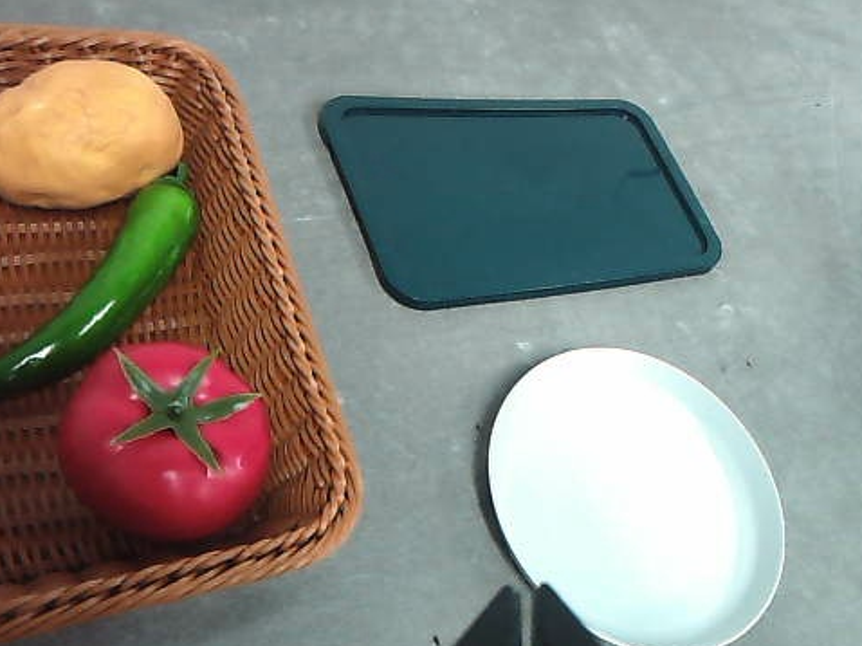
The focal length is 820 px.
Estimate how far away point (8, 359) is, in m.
0.351
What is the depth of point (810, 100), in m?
0.788
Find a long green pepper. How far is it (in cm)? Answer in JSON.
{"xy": [100, 304], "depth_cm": 37.3}
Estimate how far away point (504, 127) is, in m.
0.593
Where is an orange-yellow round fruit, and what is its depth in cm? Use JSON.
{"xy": [78, 134], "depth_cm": 37.6}
